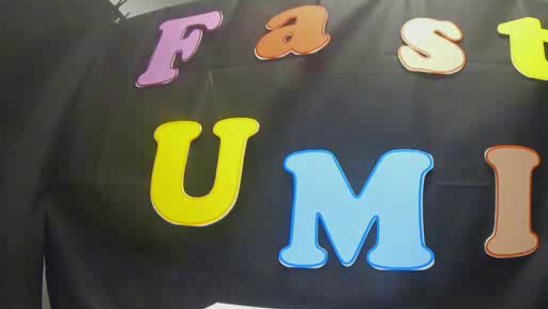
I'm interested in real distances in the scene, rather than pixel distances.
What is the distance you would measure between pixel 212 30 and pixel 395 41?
591mm

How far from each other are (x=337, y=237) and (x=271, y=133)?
0.334 m

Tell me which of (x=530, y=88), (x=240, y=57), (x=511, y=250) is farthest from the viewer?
(x=240, y=57)

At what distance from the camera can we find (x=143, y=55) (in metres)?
1.149

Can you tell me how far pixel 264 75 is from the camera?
37.77 inches

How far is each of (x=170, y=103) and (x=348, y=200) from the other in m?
0.622

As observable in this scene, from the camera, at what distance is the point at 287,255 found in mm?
749

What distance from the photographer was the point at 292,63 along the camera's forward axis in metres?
0.945

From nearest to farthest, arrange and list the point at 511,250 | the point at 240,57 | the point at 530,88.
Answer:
the point at 511,250 → the point at 530,88 → the point at 240,57

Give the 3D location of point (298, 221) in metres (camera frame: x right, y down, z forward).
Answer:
(0.051, 0.168, 0.768)

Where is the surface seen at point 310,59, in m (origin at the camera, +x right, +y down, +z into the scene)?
(0.081, -0.294, 0.930)

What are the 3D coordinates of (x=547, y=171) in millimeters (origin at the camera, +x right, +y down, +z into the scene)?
(626, 22, 638)

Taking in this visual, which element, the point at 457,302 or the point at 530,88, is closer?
the point at 457,302

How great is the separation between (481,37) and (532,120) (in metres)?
0.331

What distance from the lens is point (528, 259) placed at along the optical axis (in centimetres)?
58.8

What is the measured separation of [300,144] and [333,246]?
28.4 cm

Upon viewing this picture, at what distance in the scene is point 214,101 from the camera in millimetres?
972

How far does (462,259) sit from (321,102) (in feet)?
1.782

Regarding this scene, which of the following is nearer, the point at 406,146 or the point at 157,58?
the point at 406,146

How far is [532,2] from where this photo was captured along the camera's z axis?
0.828 meters

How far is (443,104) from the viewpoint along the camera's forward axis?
0.776 meters

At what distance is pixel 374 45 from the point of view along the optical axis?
894 millimetres

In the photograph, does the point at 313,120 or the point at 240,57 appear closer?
the point at 313,120
